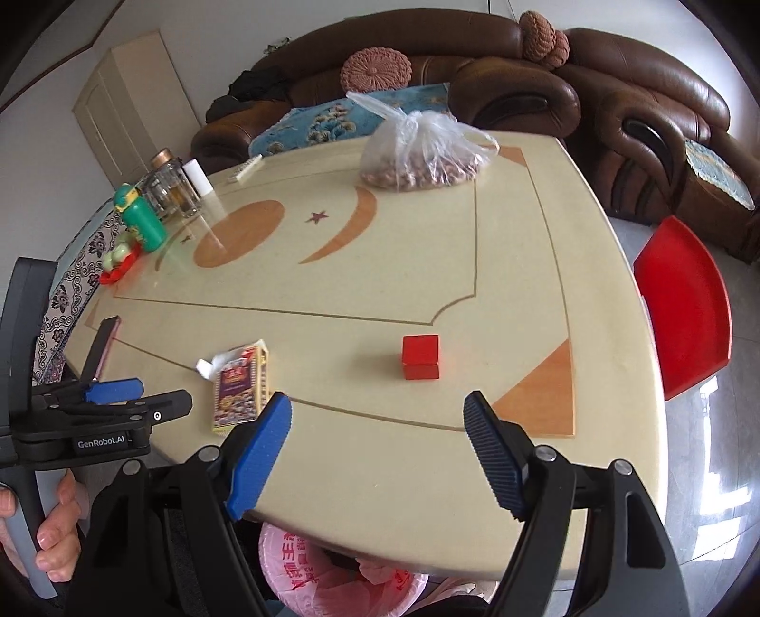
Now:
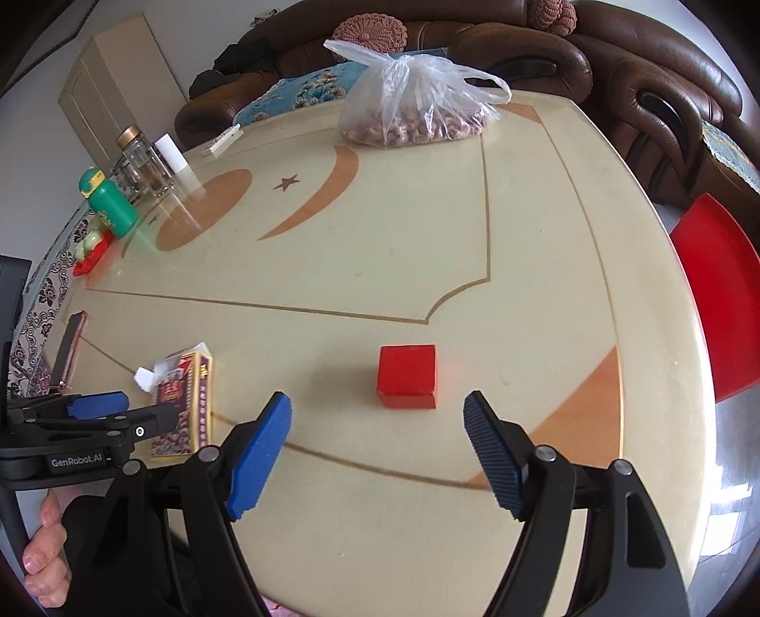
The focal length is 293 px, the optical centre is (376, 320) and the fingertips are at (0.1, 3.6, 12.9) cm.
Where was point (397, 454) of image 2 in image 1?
[414, 410]
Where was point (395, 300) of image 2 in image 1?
[409, 309]
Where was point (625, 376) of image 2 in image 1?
[576, 360]
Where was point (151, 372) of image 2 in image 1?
[209, 363]
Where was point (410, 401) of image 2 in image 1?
[422, 372]
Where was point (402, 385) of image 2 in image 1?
[418, 359]
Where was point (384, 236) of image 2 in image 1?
[399, 264]
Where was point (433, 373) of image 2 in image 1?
[438, 352]
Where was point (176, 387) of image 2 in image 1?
[240, 372]
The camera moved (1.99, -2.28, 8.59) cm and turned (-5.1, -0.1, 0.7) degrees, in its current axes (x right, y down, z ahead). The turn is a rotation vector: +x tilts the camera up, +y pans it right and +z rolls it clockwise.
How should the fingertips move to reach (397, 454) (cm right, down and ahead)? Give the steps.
Same point in image 1: (414, 410)
Lens distortion: too large to triangulate
Depth by eye: about 15.5 cm
Right of the camera: about 1.2 cm
Down from the camera: about 7.7 cm
From the fingertips = (right, down, depth) - fingertips = (1.2, 7.7, 15.5) - (0.1, 3.6, 12.9) = (1.1, 4.1, 2.6) cm
Between the fingers? no
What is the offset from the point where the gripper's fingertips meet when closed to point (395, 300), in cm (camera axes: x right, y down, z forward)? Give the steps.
Same point in image 1: (409, 309)
Lens distortion: too large to triangulate
Depth by eye: about 21.0 cm
Right of the camera = (x - centre x) * depth / focal length = (395 - 376) * 21.0 / 293 = 1.4 cm
Down from the camera = (y - centre y) * depth / focal length = (300 - 320) * 21.0 / 293 = -1.4 cm
From the fingertips = (right, down, depth) - fingertips = (1.4, -1.4, 21.0) - (0.1, 3.6, 12.9) = (1.3, -5.0, 8.1) cm
Between the fingers? no
